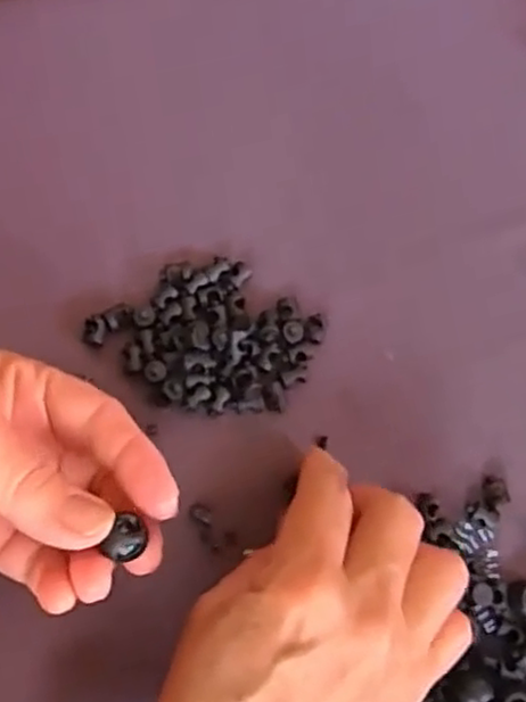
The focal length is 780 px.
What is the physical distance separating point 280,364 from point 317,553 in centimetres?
9.9

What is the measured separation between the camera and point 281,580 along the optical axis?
22.8cm

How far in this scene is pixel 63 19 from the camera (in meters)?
0.35

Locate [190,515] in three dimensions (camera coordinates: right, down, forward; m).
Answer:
(-0.028, 0.064, 0.300)

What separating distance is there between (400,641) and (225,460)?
0.327ft

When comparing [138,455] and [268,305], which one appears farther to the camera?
[268,305]

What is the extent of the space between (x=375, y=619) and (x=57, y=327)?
165 millimetres

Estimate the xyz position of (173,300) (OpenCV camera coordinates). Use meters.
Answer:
(-0.036, -0.020, 0.313)

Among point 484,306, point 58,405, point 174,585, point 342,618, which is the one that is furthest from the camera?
point 484,306

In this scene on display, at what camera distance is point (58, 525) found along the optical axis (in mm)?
229

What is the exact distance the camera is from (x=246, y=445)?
1.007ft

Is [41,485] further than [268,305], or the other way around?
[268,305]

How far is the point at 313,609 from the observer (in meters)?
0.23

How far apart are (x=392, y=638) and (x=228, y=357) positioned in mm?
123

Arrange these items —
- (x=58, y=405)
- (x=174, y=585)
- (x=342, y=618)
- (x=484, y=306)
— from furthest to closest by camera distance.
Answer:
1. (x=484, y=306)
2. (x=174, y=585)
3. (x=58, y=405)
4. (x=342, y=618)

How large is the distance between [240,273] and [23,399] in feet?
0.35

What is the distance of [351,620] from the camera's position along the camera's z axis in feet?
0.75

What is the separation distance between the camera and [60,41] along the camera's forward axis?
354mm

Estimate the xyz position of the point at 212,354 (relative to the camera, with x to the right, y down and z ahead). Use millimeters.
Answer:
(-20, 2, 307)

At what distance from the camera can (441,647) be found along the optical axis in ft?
0.83

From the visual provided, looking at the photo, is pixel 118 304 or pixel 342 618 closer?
pixel 342 618

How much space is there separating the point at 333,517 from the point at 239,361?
0.08 m

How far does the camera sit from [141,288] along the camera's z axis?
0.32m
